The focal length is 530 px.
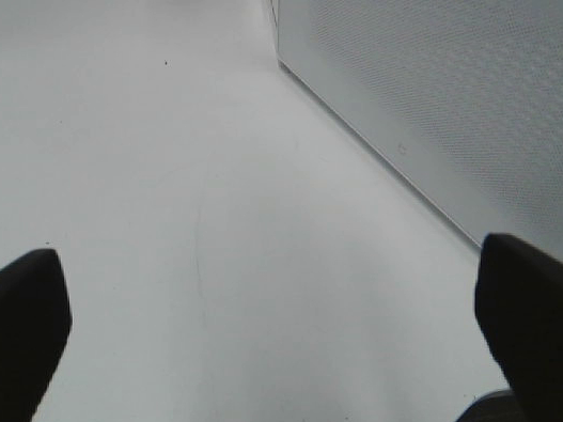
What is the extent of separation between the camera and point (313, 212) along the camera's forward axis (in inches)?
17.08

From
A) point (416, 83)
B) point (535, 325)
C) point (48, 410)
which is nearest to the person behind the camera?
point (535, 325)

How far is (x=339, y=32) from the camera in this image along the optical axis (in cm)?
43.9

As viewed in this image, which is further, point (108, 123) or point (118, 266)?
point (108, 123)

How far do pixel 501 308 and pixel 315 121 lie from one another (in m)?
0.398

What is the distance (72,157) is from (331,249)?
0.244 metres

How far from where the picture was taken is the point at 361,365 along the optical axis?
0.359 m

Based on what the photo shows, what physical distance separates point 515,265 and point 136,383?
11.76 inches

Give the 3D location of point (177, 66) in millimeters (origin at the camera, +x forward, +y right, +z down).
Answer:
(544, -109, -151)

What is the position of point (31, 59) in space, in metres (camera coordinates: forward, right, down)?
(0.549, -0.264, -0.160)

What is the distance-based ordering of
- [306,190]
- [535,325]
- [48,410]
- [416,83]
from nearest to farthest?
1. [535,325]
2. [48,410]
3. [416,83]
4. [306,190]

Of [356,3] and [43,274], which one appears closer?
[43,274]

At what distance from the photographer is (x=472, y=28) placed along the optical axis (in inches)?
12.56

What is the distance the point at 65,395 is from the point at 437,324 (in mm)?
252

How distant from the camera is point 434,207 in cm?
43.9

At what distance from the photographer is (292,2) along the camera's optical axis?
0.478 metres

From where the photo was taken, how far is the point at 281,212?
1.422 ft

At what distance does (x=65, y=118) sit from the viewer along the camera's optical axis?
496 millimetres

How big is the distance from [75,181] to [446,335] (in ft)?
1.050

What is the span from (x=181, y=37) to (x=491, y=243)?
52.3 cm

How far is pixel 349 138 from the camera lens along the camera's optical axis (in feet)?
1.591

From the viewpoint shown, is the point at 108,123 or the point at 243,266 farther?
the point at 108,123

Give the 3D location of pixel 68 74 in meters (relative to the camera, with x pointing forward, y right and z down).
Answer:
(0.535, -0.218, -0.141)
